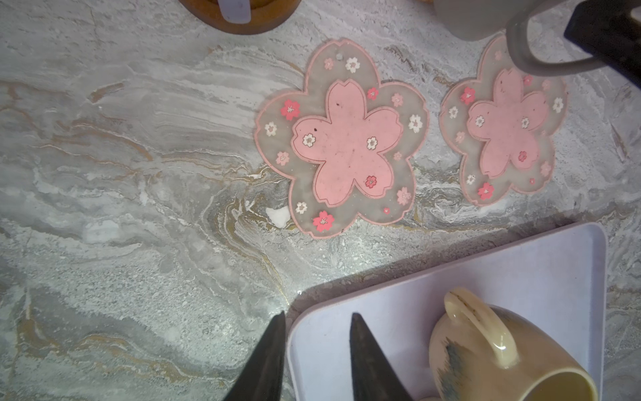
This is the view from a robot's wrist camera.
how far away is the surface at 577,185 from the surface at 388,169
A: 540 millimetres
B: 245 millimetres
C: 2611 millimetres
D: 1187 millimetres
B
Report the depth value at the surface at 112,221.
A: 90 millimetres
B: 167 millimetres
B
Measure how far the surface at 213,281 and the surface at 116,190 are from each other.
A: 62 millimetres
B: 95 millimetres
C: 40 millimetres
B
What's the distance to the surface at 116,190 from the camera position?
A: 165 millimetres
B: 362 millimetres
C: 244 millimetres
A
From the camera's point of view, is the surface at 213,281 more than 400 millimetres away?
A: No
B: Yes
A
